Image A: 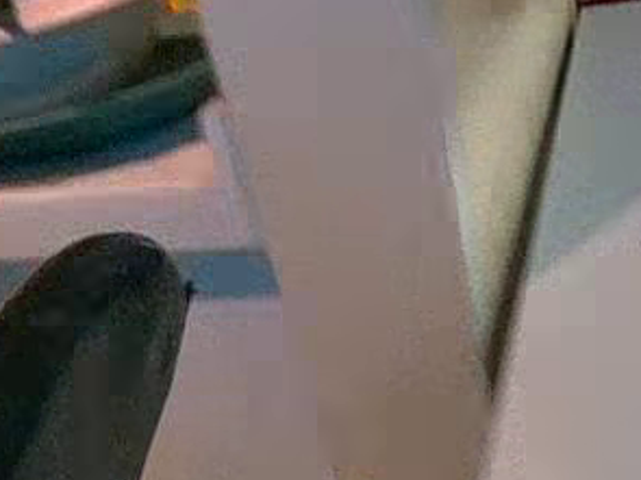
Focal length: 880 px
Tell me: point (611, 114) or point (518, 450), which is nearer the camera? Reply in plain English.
Point (518, 450) is closest.

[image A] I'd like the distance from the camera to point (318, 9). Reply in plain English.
32.3 cm.

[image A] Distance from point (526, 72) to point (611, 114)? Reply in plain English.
Looks like 7.2 cm.

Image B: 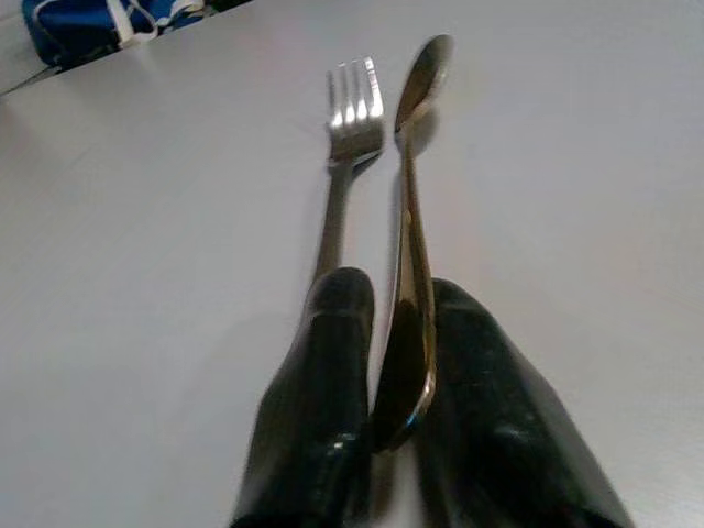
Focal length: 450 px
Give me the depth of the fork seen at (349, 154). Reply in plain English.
About 17.6 cm from the camera.

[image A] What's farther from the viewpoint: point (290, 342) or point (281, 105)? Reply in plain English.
Point (290, 342), by depth.

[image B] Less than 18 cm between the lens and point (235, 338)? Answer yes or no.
yes

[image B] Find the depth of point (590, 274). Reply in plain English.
Around 10.5 cm.

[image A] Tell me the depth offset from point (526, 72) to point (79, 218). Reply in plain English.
Depth difference is -8.1 cm.

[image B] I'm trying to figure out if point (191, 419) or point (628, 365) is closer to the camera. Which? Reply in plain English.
point (628, 365)

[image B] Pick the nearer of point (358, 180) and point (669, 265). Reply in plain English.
Point (669, 265).

